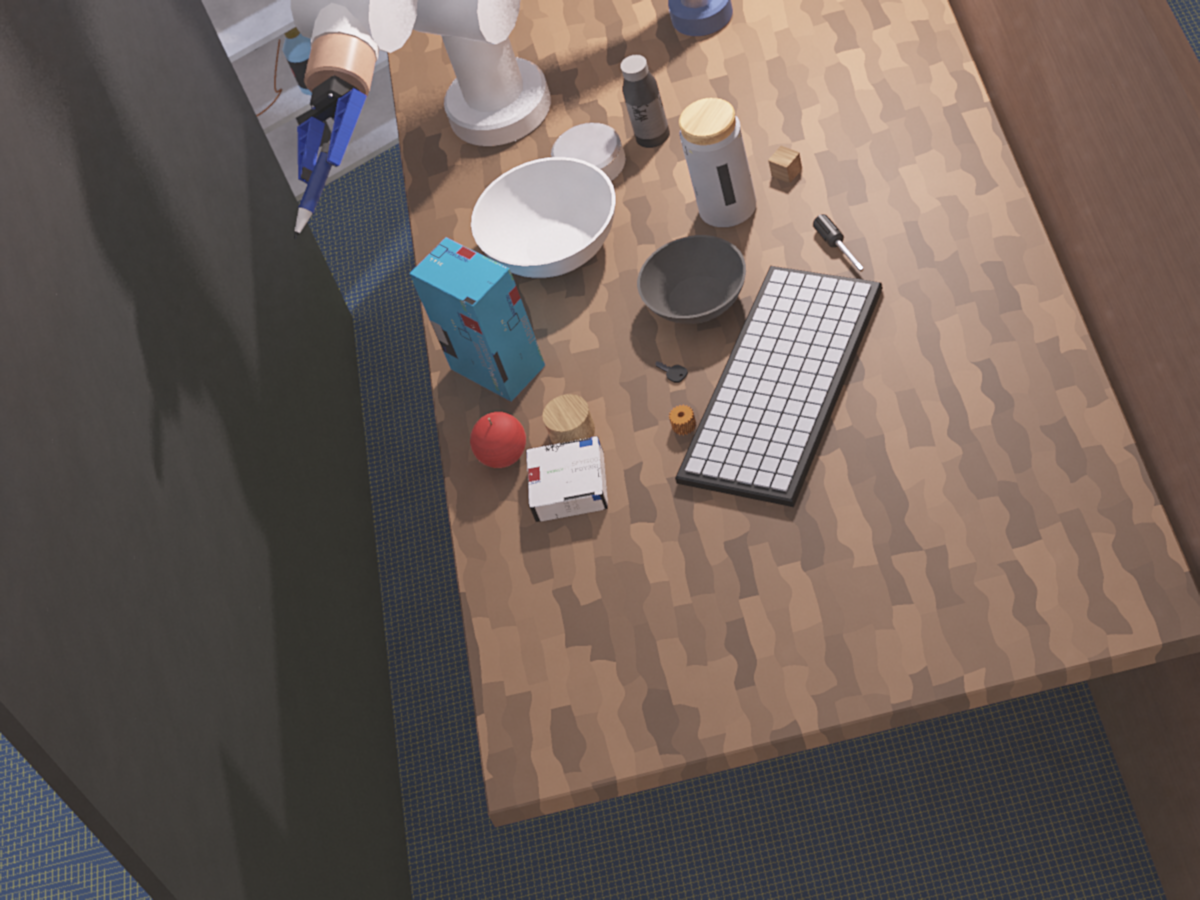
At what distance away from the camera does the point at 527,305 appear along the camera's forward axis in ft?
7.48

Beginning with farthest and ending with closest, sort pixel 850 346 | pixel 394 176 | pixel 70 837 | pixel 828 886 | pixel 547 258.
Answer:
pixel 394 176 > pixel 70 837 > pixel 828 886 > pixel 547 258 > pixel 850 346

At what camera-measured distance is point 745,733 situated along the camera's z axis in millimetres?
1882

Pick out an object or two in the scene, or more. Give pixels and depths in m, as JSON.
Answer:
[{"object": "can", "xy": [592, 147], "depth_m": 2.365}, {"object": "keyboard", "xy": [780, 386], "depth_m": 2.106}]

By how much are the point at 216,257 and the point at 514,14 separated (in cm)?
61.1

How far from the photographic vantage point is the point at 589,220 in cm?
232.9

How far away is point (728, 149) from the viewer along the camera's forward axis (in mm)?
2191

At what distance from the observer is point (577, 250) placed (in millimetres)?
2229

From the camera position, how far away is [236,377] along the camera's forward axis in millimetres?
2661

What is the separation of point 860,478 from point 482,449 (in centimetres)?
39.8

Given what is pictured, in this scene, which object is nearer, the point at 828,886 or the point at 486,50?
the point at 486,50

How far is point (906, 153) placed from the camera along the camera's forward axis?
2296mm

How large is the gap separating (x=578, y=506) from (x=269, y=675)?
572 mm

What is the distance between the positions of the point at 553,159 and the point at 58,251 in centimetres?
58.8

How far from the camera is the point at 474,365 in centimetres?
219.0

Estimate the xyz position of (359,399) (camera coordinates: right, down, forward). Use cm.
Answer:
(-42.1, -8.8, 348.9)

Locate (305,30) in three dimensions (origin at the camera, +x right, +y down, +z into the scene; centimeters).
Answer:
(-33.6, -47.8, 227.2)

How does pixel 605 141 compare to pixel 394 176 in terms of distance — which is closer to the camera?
pixel 605 141
